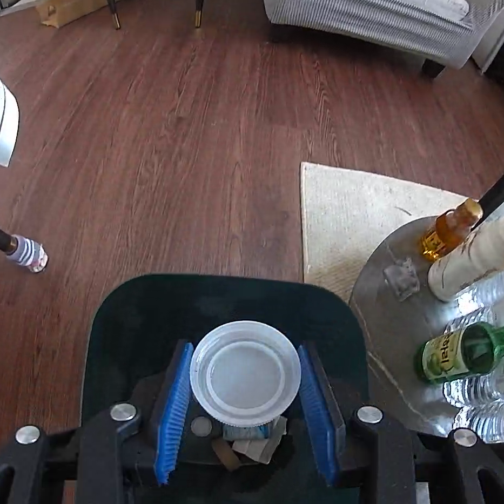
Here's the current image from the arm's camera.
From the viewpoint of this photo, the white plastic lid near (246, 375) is 11.3 centimeters away.
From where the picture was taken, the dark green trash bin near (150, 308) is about 27.5 centimeters away.
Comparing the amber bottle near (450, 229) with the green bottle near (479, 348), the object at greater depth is the amber bottle.
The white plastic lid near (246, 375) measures 3.9 centimeters across.
